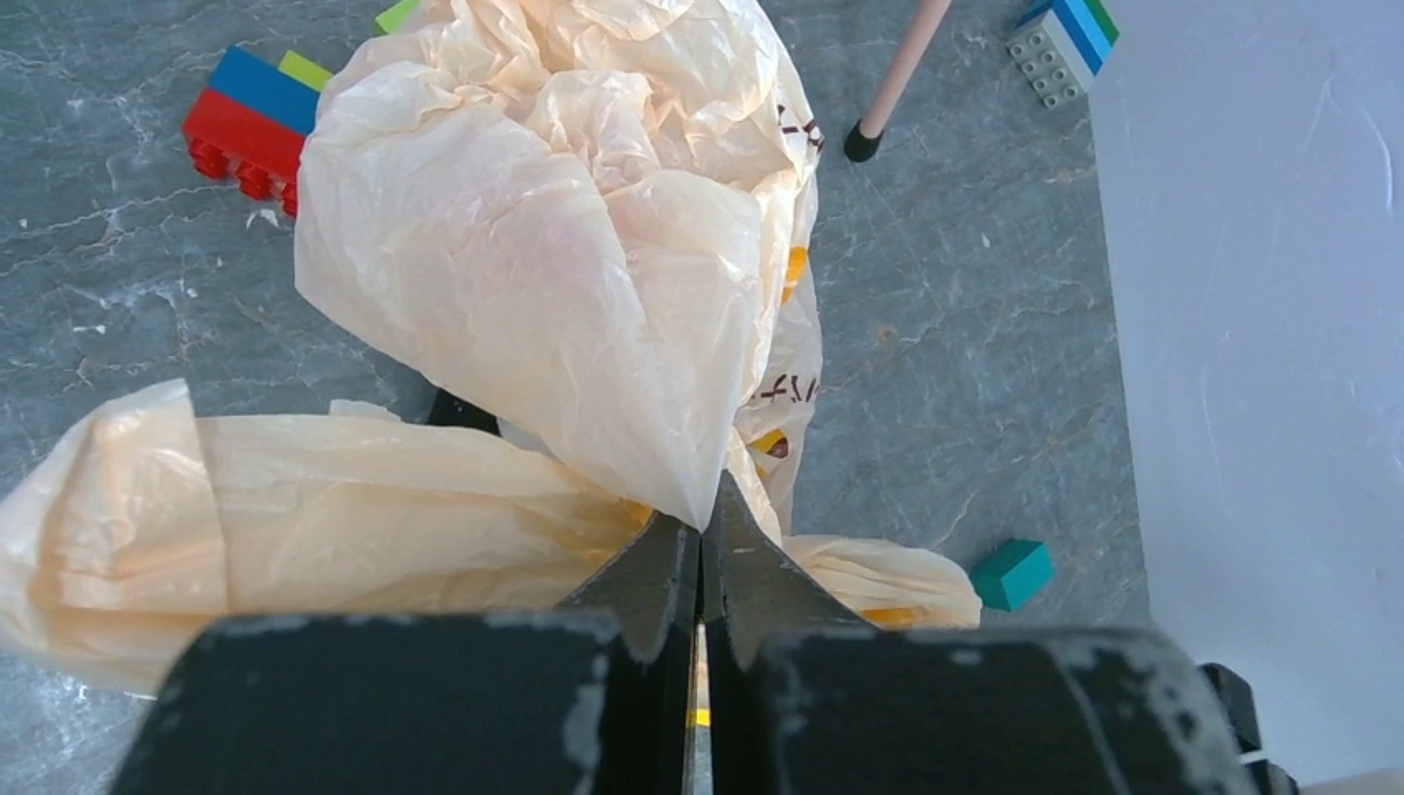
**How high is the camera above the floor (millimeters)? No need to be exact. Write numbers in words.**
Three hundred thirty-eight millimetres

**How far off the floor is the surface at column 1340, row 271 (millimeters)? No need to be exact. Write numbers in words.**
One hundred thirty-five millimetres

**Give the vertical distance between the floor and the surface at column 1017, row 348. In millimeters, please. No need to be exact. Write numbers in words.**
Zero millimetres

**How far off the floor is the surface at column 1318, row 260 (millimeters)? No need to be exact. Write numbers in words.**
One hundred twenty-four millimetres

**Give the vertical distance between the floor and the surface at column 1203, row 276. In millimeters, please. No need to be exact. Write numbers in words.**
Fifty-one millimetres

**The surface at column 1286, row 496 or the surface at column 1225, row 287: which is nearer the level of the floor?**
The surface at column 1225, row 287

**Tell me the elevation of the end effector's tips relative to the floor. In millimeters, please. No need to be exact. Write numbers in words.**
Two hundred six millimetres

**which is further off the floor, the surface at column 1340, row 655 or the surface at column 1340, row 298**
The surface at column 1340, row 298

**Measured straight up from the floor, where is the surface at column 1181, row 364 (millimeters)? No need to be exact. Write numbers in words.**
Twenty-eight millimetres

